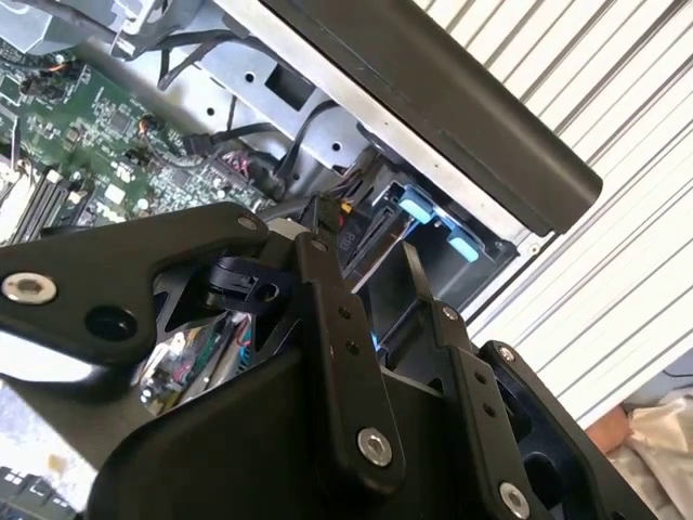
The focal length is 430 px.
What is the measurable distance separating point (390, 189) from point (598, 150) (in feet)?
0.770

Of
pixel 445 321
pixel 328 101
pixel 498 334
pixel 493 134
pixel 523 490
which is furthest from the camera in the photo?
pixel 498 334

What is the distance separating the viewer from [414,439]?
0.078 metres

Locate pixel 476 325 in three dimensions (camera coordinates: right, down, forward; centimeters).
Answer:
(12.5, 6.3, 40.5)

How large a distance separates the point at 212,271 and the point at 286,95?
174mm

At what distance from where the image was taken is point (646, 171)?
1.138 feet

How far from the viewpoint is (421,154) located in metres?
0.182

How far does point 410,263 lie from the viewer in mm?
138

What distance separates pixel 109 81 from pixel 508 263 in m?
0.306

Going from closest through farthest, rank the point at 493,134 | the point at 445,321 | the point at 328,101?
the point at 445,321 → the point at 493,134 → the point at 328,101

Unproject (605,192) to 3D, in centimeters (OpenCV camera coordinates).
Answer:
(21.8, -5.6, 35.5)

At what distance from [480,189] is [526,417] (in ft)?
0.368

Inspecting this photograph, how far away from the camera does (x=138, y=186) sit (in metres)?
0.342

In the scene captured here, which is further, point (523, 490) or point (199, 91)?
point (199, 91)

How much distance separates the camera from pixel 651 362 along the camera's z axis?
1.363 ft

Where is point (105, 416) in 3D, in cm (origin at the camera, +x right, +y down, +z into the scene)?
(-3.5, 2.3, 6.2)

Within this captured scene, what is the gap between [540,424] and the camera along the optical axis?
0.315 feet

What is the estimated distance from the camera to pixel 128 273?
7.4 centimetres

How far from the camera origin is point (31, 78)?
31.1 centimetres

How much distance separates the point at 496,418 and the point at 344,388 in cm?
3.3

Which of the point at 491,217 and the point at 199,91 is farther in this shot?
the point at 199,91

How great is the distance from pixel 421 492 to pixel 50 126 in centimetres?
37.7

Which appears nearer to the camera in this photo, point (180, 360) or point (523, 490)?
point (523, 490)
